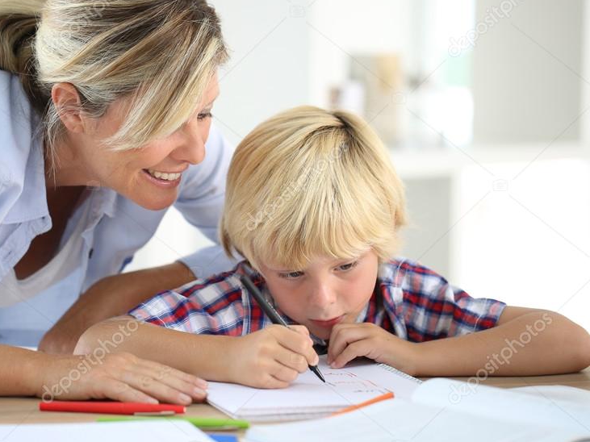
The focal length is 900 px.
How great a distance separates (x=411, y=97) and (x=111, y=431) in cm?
262

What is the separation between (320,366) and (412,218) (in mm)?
2050

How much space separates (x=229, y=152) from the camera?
1805 mm

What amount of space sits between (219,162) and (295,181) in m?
0.43

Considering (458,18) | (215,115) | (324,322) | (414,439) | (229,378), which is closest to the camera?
(414,439)

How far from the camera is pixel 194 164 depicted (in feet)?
5.03

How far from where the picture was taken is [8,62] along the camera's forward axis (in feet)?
4.69

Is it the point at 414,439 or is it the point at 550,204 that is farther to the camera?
the point at 550,204

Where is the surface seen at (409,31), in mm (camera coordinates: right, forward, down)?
(441, 3511, -732)

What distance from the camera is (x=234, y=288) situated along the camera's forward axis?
56.2 inches

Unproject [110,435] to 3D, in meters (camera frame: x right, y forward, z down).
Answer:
(-0.17, 0.83, 0.20)

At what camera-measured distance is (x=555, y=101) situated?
11.1 feet

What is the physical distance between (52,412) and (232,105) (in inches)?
78.8

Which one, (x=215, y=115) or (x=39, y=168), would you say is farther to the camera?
(x=215, y=115)

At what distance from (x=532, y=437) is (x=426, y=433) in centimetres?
9

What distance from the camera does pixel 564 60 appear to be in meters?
3.35

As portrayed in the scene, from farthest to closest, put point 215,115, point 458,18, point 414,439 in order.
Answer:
point 458,18, point 215,115, point 414,439

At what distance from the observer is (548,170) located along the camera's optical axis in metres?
3.51

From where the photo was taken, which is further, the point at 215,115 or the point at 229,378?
the point at 215,115

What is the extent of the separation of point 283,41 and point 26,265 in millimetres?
1414

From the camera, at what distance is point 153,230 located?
68.4 inches

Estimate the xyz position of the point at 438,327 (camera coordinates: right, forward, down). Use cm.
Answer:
(22, 142, 17)

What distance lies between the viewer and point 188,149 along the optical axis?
1.42 m
